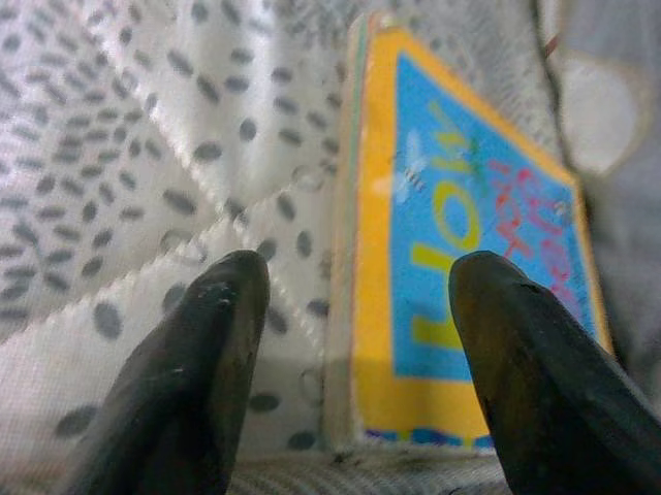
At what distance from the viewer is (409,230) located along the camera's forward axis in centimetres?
14.4

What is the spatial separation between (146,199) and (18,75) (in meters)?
0.043

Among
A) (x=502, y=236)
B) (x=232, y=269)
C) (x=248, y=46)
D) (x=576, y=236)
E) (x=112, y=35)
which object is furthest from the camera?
(x=576, y=236)

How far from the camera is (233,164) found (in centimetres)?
12.6

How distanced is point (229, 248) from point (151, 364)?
0.051 meters

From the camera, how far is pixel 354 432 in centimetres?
10.8

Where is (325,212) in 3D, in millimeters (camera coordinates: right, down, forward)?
(-2, -11, 135)

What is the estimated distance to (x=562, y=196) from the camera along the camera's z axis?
0.240 metres

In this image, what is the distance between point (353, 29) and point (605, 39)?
24.2cm

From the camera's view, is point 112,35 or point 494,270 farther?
point 112,35

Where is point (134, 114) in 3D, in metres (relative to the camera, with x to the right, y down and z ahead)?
(-0.056, -0.037, 0.118)

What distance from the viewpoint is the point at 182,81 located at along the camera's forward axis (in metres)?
0.127

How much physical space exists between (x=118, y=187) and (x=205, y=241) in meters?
0.026

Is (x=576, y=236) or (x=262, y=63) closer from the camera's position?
(x=262, y=63)

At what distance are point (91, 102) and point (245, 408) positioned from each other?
91 mm

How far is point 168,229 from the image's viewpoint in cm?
10.8

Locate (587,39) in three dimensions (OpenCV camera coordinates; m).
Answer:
(0.189, -0.154, 0.310)

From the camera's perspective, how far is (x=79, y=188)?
0.340 feet

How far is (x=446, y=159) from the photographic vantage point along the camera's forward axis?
0.170 metres

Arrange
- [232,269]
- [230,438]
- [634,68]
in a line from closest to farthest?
[230,438]
[232,269]
[634,68]

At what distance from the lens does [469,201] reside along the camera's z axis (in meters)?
0.172

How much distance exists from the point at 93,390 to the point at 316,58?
0.421 feet

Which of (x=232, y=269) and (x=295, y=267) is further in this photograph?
(x=295, y=267)
